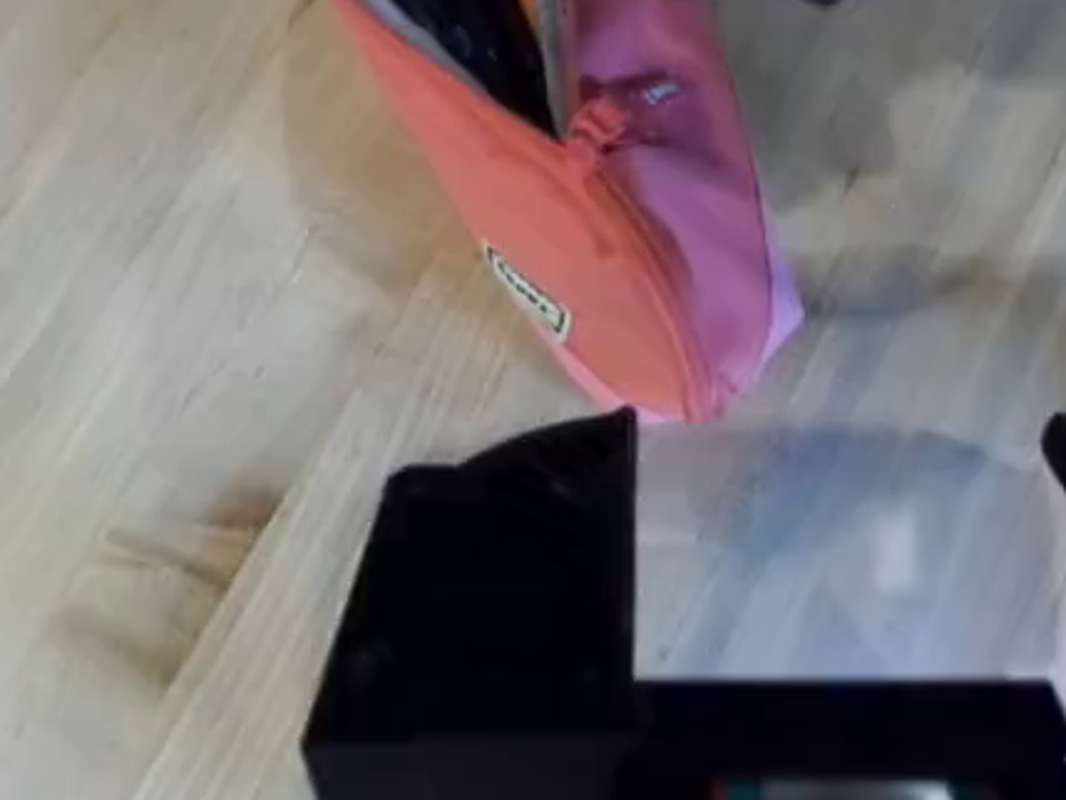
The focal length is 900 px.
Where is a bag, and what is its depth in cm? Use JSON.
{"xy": [615, 217], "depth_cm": 23.5}
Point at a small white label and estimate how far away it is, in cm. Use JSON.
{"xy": [533, 299], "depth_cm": 28.5}
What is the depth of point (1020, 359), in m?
0.32
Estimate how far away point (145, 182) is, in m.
0.33
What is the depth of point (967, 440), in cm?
31.6
